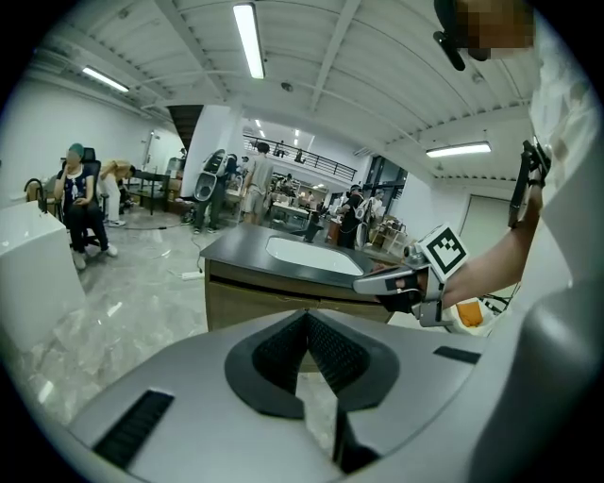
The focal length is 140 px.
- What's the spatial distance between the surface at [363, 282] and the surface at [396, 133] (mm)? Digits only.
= 3445
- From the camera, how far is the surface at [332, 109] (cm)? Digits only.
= 216.5
